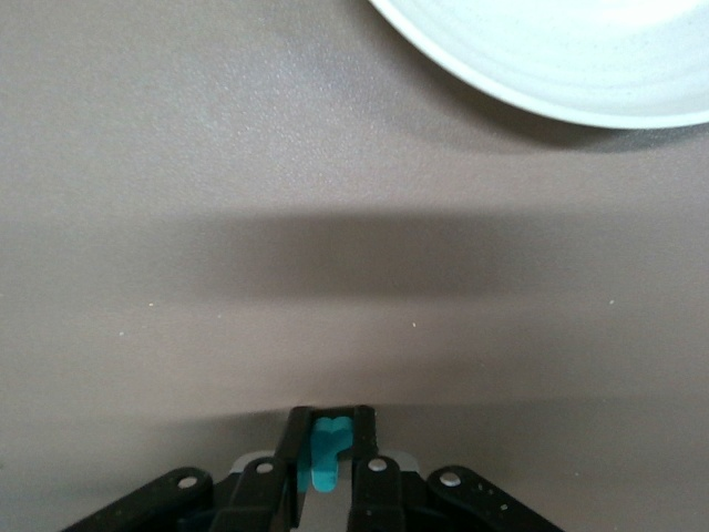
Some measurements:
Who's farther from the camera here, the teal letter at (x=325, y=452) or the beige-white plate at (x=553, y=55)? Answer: teal letter
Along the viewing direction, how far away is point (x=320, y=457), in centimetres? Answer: 14.9
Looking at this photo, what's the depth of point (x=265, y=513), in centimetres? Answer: 9.1
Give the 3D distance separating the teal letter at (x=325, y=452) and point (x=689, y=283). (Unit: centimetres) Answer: 14.4
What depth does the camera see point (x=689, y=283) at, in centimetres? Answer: 15.3
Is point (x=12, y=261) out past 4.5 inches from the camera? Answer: Yes
